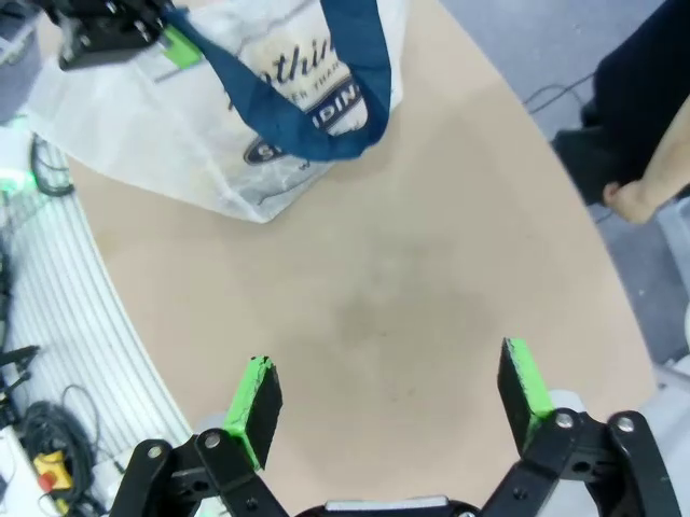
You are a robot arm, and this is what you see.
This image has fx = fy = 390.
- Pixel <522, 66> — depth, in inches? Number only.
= 43.1
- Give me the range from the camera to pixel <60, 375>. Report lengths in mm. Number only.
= 547
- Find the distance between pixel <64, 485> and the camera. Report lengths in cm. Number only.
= 52.7
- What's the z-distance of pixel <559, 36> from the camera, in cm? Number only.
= 107.5
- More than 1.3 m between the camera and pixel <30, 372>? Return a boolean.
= False
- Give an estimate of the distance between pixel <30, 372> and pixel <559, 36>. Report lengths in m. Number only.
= 1.786
